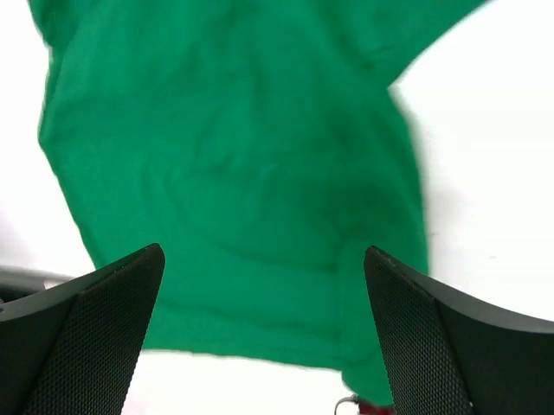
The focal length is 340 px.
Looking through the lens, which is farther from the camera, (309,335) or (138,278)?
(309,335)

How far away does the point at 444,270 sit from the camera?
0.280 m

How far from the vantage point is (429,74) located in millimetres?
216

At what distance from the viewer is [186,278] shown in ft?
1.196

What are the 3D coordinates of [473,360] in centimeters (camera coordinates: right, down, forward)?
(4.0, 3.0, 6.8)

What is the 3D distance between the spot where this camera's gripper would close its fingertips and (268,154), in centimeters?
14.2

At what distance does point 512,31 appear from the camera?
19.5 cm

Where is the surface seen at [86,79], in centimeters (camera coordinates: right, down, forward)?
(-15.3, -10.7, 26.8)

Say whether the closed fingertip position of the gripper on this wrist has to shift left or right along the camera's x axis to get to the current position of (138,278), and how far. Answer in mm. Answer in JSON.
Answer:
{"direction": "left", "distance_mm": 44}

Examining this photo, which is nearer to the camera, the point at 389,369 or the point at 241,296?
the point at 389,369

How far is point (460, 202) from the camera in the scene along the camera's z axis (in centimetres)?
25.0

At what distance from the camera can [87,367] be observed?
9.0 cm

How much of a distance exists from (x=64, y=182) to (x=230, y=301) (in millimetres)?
211

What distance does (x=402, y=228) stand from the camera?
269mm

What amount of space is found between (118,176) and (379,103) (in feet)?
0.807

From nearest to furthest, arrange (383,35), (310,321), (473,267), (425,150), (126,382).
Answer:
(126,382) < (383,35) < (425,150) < (473,267) < (310,321)

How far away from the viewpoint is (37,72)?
0.288m

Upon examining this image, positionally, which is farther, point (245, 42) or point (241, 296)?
point (241, 296)

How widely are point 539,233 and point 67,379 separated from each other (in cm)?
29.5

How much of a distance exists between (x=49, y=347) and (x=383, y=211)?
0.781 feet

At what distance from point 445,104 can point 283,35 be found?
0.116m

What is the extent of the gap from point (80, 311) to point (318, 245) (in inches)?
9.19

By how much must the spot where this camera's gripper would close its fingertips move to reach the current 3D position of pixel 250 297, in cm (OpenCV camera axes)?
(-2.1, 7.2, 20.3)

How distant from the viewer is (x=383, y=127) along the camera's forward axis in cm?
24.0

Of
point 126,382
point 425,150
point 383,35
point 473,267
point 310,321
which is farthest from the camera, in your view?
point 310,321

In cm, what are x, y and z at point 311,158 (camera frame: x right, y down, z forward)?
(2.7, -4.3, 27.1)

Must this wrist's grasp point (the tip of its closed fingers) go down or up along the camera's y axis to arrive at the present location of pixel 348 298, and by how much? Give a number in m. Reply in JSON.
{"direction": "down", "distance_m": 0.062}
